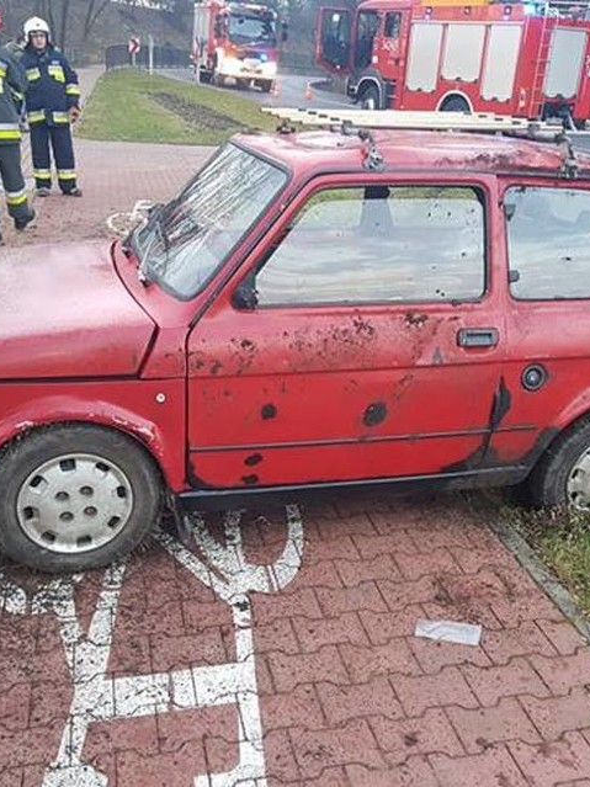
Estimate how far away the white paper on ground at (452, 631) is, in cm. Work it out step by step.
Edges: (414, 627), (481, 636)
True span ≈ 26.7 cm
Apparent span = √((481 - 414)² + (636 - 627)²) = 68 px
Focal length ≈ 800 px
Distance = focal length × true span / apparent span = 800 × 26.7 / 68 = 314.1 cm
